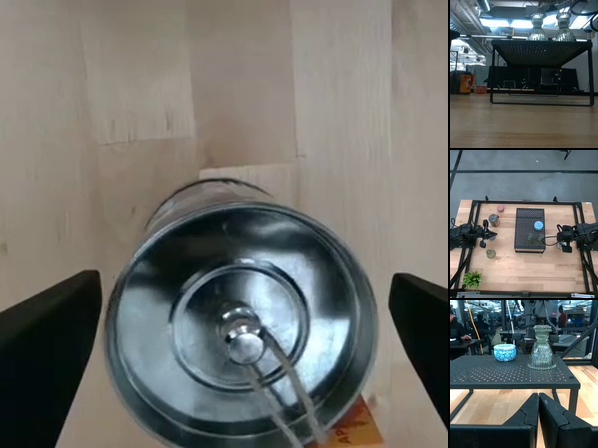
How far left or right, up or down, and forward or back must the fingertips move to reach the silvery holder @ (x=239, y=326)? left 0.4 cm / down 0.7 cm / back 0.6 cm
